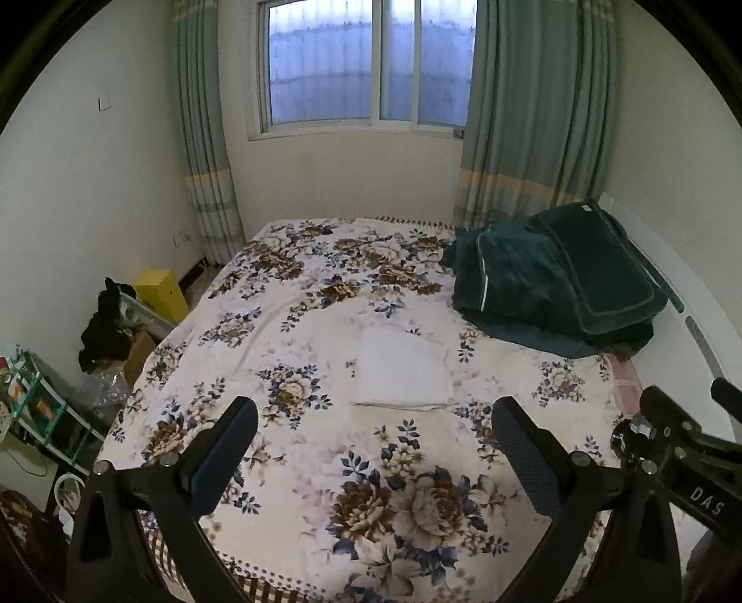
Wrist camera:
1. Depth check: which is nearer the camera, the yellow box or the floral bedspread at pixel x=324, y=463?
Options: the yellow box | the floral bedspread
the floral bedspread
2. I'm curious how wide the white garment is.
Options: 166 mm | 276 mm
276 mm
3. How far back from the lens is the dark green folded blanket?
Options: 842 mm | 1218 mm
842 mm
